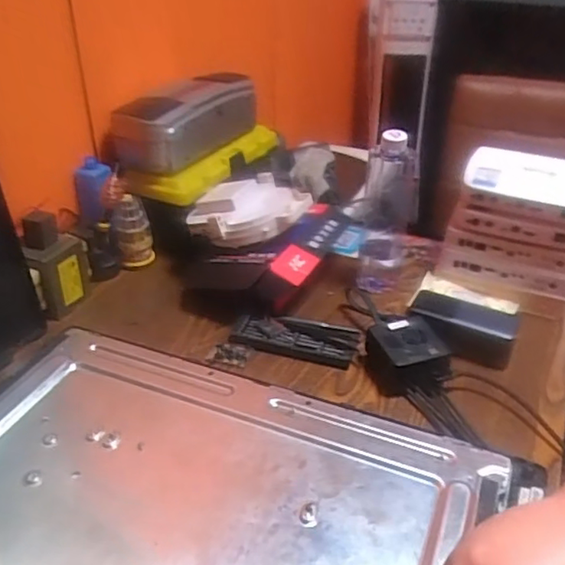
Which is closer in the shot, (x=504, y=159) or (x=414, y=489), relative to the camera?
(x=414, y=489)

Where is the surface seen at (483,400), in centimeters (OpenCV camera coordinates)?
(22.3, 13.1, 67.0)

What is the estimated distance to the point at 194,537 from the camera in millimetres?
507

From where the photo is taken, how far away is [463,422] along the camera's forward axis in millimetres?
647

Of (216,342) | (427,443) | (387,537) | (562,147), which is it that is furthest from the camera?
(562,147)

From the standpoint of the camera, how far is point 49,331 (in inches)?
28.62

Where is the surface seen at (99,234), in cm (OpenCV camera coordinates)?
(-24.1, -6.3, 79.6)

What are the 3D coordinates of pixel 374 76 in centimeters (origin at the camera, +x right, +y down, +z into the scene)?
(23.8, -53.2, 155.7)

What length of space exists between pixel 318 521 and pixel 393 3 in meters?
1.225

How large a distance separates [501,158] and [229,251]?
1.222 feet

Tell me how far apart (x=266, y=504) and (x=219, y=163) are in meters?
0.512

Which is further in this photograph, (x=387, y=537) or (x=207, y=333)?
(x=207, y=333)

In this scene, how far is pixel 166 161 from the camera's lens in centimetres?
80.2

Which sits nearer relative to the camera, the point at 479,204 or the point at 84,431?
the point at 84,431

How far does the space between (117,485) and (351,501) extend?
0.212 m

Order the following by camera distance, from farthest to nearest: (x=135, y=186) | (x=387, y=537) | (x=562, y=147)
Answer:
(x=562, y=147), (x=135, y=186), (x=387, y=537)

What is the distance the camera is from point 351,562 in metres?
0.494

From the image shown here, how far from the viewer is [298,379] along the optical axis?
691 millimetres

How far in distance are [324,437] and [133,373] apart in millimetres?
221

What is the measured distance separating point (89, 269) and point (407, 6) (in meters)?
0.967

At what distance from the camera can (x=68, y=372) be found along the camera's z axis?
0.651 m

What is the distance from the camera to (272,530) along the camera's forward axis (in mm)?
513

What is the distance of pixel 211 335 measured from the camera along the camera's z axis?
74.3 centimetres
